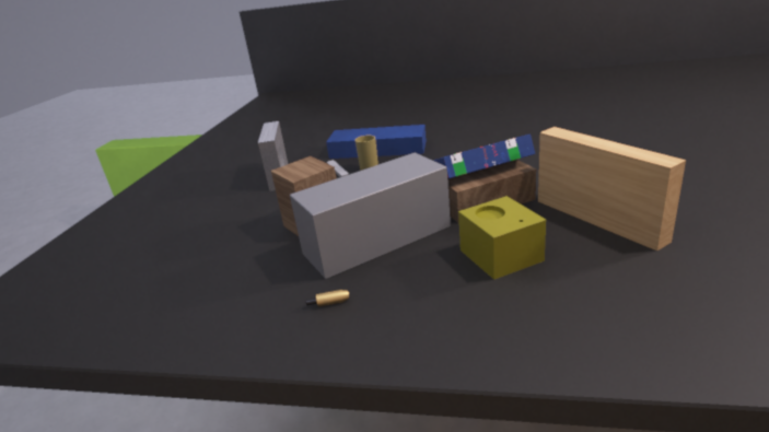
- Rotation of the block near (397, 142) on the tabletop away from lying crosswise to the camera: 8 degrees
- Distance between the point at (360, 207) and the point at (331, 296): 9.7 centimeters
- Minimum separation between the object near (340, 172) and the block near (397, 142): 2.3 centimeters
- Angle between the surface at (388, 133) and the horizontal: 2 degrees
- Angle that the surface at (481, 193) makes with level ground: 90 degrees
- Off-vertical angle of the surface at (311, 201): 90 degrees
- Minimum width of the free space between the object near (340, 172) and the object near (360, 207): 15.9 centimeters
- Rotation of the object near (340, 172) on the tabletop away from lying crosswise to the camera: 65 degrees
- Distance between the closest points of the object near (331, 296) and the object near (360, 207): 3.6 centimeters
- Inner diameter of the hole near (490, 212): 3.0 centimeters
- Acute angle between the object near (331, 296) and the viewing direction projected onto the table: 84 degrees
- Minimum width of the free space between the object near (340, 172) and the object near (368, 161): 2.3 centimeters
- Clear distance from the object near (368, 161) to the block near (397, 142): 4.2 centimeters
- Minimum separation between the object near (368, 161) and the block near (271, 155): 11.6 centimeters
